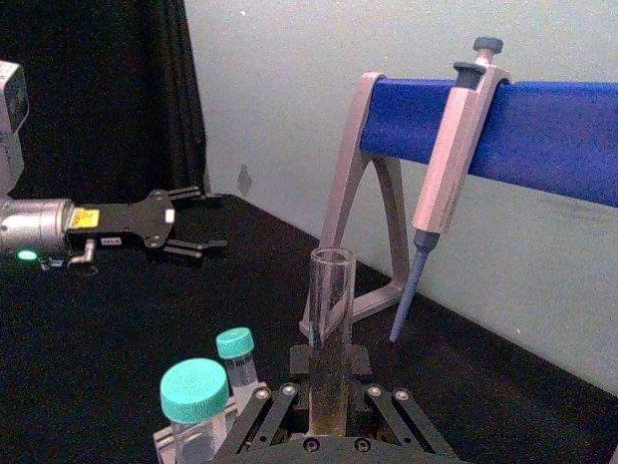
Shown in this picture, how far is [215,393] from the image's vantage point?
19.5cm

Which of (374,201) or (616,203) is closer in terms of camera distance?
(616,203)

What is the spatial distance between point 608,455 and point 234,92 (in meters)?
0.785

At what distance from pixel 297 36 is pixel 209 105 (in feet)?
1.262

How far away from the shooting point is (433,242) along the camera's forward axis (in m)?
0.290

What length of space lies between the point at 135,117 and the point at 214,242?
706mm

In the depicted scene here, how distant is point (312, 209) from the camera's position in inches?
26.97

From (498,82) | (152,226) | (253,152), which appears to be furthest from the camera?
(253,152)

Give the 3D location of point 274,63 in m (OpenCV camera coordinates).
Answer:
(-0.059, -0.288, 0.670)

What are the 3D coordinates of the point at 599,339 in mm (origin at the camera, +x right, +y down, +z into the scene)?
(266, 99, 354)

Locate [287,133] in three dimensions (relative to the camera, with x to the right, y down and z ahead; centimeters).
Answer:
(-3.7, -17.3, 68.9)

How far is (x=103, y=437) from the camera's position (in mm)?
310

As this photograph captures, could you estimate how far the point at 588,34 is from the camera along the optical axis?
0.310m

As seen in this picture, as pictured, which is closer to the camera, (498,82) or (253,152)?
(498,82)

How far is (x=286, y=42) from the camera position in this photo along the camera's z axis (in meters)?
0.628

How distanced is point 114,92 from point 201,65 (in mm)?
211

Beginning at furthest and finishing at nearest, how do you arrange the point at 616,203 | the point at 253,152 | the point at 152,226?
the point at 253,152, the point at 152,226, the point at 616,203

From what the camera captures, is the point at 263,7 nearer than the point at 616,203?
No

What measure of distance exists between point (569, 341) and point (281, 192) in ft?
1.711

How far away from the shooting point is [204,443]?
202mm

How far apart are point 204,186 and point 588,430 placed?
3.075 feet

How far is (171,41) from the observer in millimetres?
901

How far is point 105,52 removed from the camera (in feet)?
2.835
